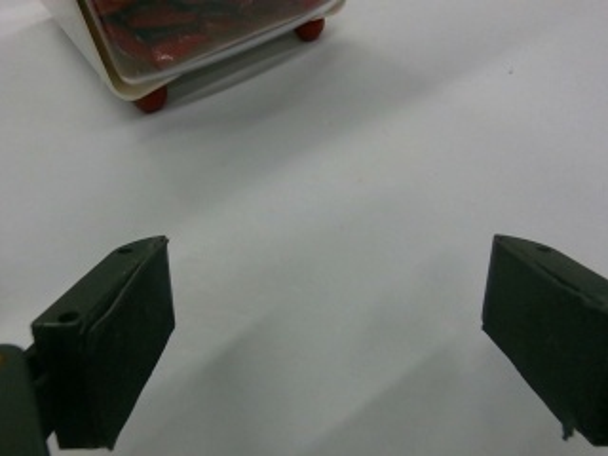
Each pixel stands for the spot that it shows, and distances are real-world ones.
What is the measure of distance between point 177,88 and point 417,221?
0.438 ft

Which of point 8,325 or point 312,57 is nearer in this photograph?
point 8,325

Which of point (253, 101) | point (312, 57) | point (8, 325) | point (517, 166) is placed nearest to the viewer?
point (8, 325)

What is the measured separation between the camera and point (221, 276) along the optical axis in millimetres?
131

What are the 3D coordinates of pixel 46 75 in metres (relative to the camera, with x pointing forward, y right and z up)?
(0.214, -0.137, 0.082)

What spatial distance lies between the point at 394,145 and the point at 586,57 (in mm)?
117

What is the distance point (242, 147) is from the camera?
17.0cm

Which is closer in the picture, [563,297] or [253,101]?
[563,297]

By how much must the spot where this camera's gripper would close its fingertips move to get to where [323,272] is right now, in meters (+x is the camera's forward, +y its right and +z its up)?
(0.018, -0.002, -0.008)

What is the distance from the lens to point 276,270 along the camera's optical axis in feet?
0.432

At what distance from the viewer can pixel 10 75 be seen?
21.6 centimetres

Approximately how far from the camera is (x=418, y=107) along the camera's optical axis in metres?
0.181

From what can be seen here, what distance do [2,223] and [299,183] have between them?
11.2 cm

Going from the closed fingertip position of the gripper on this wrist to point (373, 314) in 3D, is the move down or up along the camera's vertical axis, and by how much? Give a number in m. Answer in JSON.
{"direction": "down", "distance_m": 0.019}

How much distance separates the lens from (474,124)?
173mm

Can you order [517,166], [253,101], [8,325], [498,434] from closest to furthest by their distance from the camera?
[498,434], [8,325], [517,166], [253,101]

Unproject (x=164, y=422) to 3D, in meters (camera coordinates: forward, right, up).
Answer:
(0.104, -0.036, -0.050)

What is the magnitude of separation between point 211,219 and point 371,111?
87mm

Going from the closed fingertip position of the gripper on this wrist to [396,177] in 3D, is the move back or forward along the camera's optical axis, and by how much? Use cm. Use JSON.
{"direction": "forward", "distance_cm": 4.3}

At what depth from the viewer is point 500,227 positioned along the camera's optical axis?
0.139m

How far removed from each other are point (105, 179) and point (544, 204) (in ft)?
0.538

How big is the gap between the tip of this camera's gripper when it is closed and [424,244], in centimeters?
3.9

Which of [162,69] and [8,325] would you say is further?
[162,69]

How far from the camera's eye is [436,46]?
0.701 feet

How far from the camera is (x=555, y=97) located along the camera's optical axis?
0.596 ft

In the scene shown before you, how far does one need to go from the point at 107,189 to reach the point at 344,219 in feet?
0.305

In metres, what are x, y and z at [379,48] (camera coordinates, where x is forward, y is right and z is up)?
(0.215, 0.039, 0.094)
